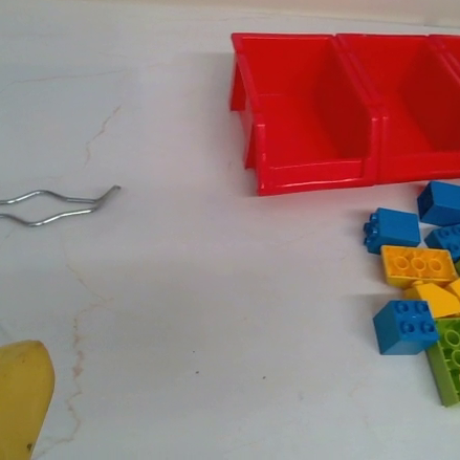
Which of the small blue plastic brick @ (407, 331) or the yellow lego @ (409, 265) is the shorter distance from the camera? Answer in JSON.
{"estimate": "small blue plastic brick"}

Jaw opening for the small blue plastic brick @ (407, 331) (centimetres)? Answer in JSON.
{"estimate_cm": 4.5}

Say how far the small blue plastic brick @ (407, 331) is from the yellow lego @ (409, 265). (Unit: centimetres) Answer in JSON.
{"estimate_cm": 7.6}

